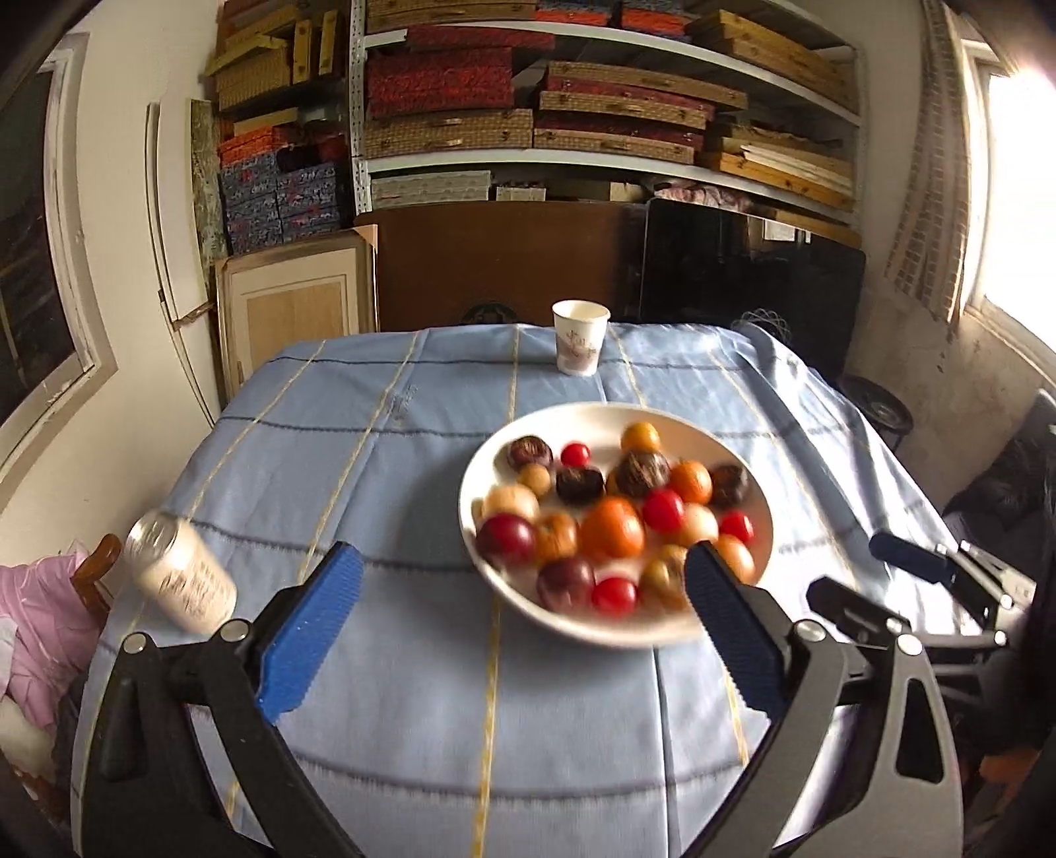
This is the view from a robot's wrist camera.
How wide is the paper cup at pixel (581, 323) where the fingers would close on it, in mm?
60 millimeters
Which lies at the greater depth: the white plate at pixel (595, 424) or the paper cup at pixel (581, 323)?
the paper cup
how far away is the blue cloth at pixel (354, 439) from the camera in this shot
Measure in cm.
41.1 centimeters
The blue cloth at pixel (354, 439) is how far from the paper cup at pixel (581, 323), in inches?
11.5 inches
